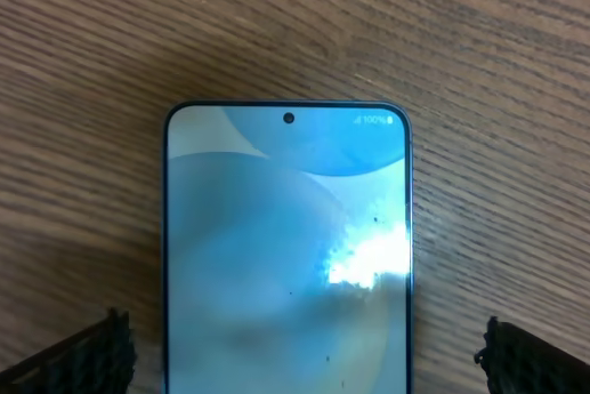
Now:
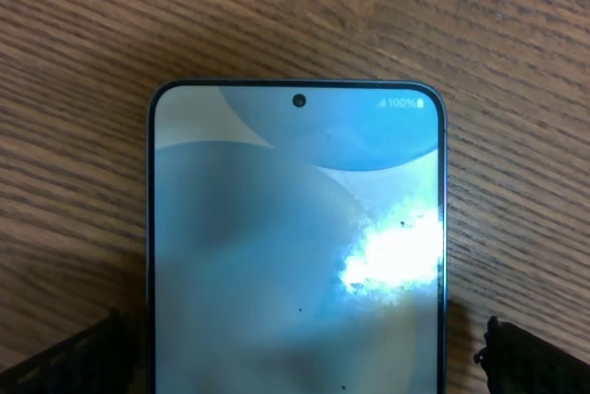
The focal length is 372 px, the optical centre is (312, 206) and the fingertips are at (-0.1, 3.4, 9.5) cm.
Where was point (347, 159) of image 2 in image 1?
[328, 166]
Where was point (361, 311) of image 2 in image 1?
[341, 293]
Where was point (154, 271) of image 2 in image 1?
[168, 263]
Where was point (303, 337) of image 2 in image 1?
[293, 313]
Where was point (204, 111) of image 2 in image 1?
[210, 127]
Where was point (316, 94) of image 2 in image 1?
[303, 112]
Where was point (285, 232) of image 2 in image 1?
[278, 227]
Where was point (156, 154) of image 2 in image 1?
[170, 163]
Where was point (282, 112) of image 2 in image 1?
[274, 127]
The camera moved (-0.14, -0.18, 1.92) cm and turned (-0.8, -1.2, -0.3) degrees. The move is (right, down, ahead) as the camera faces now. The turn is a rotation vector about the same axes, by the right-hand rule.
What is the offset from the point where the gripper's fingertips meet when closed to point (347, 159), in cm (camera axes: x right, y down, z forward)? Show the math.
Same point in image 1: (328, 166)
Lens distortion: small
With the camera's turn undone = (328, 166) rotated by (0.8, 1.2, 0.3) degrees = (336, 161)
Shift in x = 336 - 347 = -11 px
Pixels from centre = 336 - 312 = 24 px
Depth = (focal length * move right - pixels from centre * move ahead) / shift = (372 * (-0.14) - 24 * 1.92) / (-11) = (-52.08 - 46.08) / (-11) = -98.16 / (-11) = 8.9 cm
Right of the camera = (x - centre x) * depth / focal length = (347 - 312) * 8.9 / 372 = 0.8 cm
Down from the camera = (y - centre y) * depth / focal length = (159 - 206) * 8.9 / 372 = -1.1 cm
Offset = (right, down, depth) - fingertips = (0.8, -1.1, 8.9) - (-0.1, 3.4, 9.5) = (0.9, -4.5, -0.6) cm
Would the fingertips close on that exact spot? no
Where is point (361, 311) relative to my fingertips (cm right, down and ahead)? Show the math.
Same point in image 1: (341, 293)
Lens distortion: small
With the camera's turn undone = (341, 293) rotated by (0.8, 1.2, 0.3) degrees = (348, 288)
Shift in y = 288 - 311 = -23 px
Pixels from centre = 288 - 206 = 82 px
Depth = (focal length * move down - pixels from centre * move ahead) / shift = (372 * (-0.18) - 82 * 1.92) / (-23) = (-66.96 - 157.44) / (-23) = -224.4 / (-23) = 9.8 cm
Right of the camera = (x - centre x) * depth / focal length = (361 - 312) * 9.8 / 372 = 1.3 cm
Down from the camera = (y - centre y) * depth / focal length = (311 - 206) * 9.8 / 372 = 2.8 cm
Offset = (right, down, depth) - fingertips = (1.3, 2.8, 9.8) - (-0.1, 3.4, 9.5) = (1.4, -0.6, 0.3) cm
Would the fingertips close on that exact spot? yes
